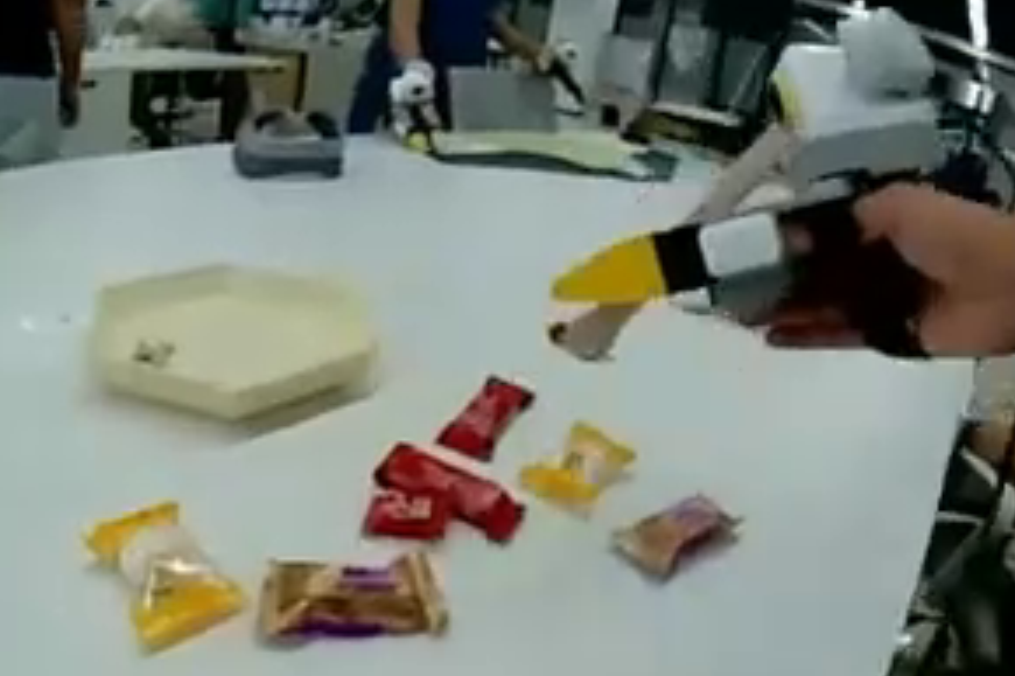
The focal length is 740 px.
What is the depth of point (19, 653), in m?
0.262
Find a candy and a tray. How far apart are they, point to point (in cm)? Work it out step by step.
Candy: at (481, 502), depth ~ 39.5 cm
Tray: at (232, 345), depth ~ 52.7 cm
Offset in the image plane ~ 19.9 cm
Depth offset = 52.7 - 39.5 = 13.2 cm
Distance = sqrt(offset in the image plane**2 + depth offset**2) = sqrt(19.9**2 + 13.2**2) = 23.9 cm
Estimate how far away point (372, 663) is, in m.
0.300
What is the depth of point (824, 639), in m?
0.343
